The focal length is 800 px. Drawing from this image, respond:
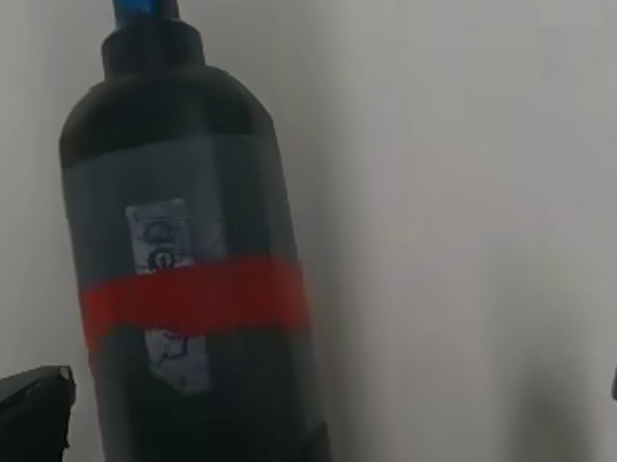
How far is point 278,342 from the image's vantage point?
0.10 meters

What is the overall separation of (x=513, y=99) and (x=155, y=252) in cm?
6.3

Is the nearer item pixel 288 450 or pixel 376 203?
pixel 288 450

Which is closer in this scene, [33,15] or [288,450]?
[288,450]

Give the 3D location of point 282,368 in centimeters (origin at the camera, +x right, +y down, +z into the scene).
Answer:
(-0.3, 1.8, 10.0)

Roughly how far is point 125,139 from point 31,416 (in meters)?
0.04

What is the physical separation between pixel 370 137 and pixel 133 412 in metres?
0.06

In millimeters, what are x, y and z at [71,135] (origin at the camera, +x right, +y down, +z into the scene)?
(-32, -13, 108)

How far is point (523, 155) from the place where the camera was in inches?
5.01

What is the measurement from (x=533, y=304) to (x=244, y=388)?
0.166ft

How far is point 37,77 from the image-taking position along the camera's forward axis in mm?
131

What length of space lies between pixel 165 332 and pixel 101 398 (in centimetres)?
1.4

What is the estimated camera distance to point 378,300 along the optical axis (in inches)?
4.92

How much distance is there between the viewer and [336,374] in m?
0.12

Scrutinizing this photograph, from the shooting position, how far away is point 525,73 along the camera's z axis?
0.425 ft

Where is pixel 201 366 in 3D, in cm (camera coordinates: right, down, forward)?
(-1.3, 1.7, 9.7)

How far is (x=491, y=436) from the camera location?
0.12 m

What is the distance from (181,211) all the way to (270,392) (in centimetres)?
2.5

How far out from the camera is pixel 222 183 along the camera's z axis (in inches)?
4.04

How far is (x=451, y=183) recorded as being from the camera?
127mm

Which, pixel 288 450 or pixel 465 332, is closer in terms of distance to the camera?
pixel 288 450
